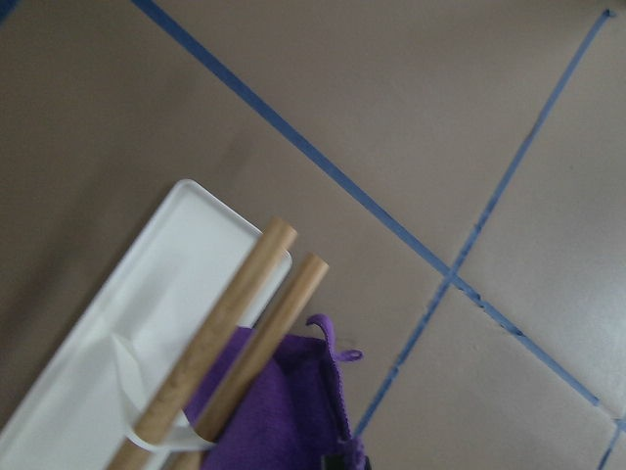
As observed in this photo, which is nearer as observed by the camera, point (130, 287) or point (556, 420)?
point (130, 287)

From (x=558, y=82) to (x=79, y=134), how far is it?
1.526 ft

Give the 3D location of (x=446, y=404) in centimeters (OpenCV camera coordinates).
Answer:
(13.9, 17.5, 47.6)

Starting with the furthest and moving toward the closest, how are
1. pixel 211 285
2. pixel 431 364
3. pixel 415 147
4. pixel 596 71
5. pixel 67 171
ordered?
1. pixel 596 71
2. pixel 431 364
3. pixel 415 147
4. pixel 211 285
5. pixel 67 171

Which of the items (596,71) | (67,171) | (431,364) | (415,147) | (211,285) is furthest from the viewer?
(596,71)

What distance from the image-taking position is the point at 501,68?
447mm

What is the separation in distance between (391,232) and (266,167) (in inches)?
5.27

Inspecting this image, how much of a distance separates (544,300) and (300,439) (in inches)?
16.23

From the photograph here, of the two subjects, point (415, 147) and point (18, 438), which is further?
point (415, 147)

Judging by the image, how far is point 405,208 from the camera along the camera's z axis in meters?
0.421

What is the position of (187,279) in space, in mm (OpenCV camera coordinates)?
(-95, 31, 343)

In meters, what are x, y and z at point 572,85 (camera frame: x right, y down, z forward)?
(0.282, -0.165, 0.493)

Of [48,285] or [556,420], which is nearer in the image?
[48,285]

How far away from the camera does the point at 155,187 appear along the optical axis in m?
0.325

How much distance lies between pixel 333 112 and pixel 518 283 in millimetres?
287

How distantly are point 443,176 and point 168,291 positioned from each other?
26.9cm

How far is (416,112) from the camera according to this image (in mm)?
412

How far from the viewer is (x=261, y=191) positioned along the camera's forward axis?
0.359 meters

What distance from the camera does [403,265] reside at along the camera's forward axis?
1.408 ft

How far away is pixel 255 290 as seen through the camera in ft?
0.739

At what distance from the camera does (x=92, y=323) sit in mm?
317

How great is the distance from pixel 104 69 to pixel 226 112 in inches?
3.36

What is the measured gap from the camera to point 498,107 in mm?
452
